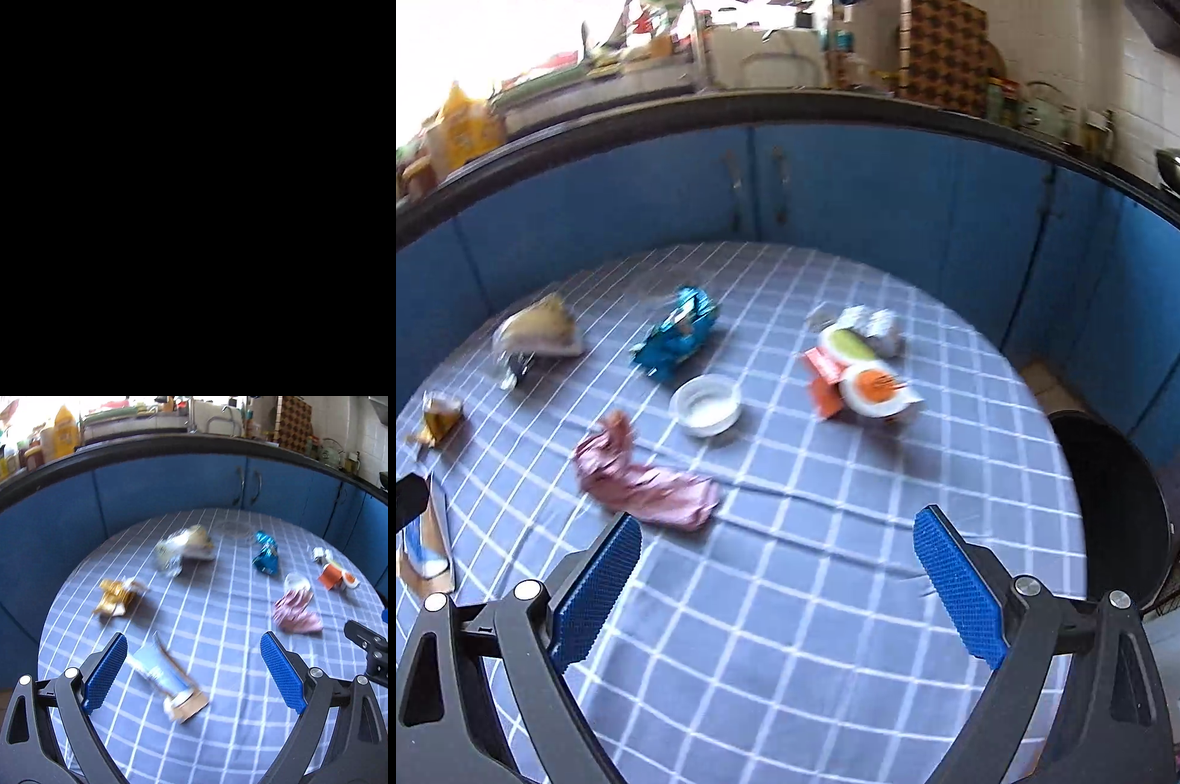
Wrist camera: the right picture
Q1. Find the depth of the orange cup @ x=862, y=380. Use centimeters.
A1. 19.0cm

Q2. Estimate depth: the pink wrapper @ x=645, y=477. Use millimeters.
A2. 186mm

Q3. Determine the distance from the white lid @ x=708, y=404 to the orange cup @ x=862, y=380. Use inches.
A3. 3.8in

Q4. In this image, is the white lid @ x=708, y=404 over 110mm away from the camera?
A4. Yes

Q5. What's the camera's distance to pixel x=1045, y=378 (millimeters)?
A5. 1142mm

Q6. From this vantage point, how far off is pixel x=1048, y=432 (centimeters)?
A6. 20.8cm

